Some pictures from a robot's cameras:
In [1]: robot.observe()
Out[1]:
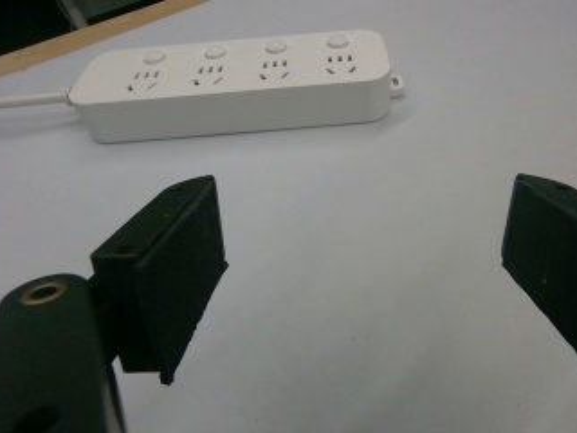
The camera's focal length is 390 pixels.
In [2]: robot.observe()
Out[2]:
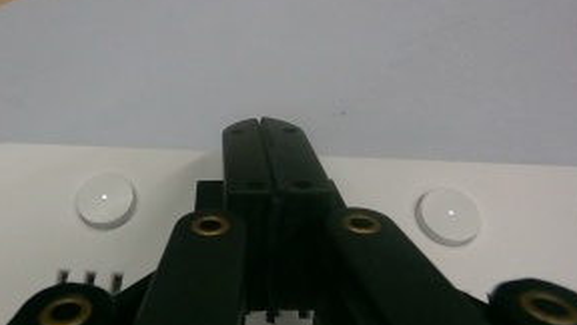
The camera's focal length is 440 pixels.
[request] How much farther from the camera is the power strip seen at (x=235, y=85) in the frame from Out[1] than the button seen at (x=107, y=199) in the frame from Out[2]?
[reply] 0.131 meters
